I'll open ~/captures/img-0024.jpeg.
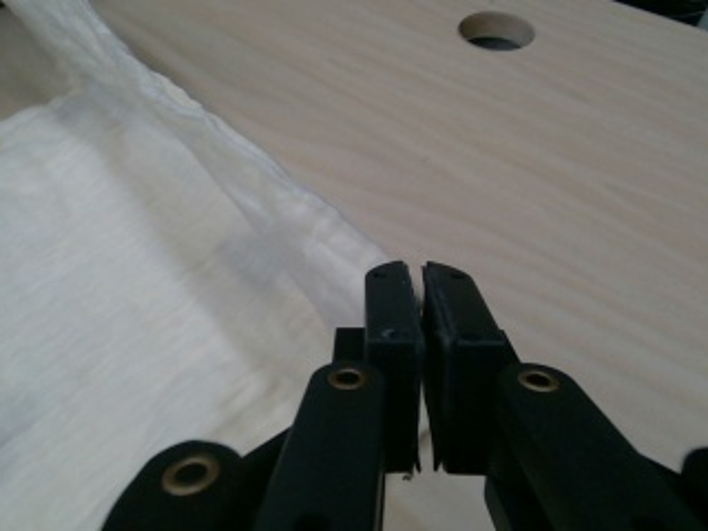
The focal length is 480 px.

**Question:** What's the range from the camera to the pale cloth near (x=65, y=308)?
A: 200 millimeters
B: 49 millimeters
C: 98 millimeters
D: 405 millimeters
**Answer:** A

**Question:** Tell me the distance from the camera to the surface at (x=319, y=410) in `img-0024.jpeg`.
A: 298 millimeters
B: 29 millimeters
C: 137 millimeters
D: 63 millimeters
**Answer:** D

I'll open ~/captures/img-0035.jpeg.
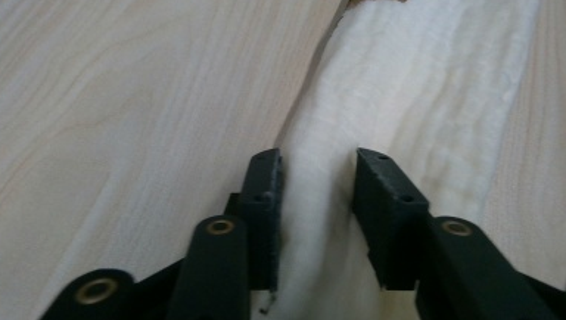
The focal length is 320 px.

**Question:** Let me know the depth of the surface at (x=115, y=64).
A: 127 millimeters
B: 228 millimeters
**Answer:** A

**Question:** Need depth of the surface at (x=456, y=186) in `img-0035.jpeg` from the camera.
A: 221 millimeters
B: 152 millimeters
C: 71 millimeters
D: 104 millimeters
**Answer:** D

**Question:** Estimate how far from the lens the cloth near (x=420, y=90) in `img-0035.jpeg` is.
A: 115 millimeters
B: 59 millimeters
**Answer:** A

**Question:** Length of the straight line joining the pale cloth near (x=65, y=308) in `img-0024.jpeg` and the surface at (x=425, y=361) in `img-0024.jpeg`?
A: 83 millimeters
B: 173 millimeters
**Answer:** B

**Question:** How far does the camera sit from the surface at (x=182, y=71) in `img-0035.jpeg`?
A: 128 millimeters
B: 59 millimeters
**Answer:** A

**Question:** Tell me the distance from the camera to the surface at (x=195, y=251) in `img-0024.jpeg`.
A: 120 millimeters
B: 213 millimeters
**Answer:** B

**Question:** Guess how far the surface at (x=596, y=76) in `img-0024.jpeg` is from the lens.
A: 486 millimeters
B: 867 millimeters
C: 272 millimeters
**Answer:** C

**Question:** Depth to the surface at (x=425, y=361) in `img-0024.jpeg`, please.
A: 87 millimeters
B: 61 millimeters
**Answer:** A

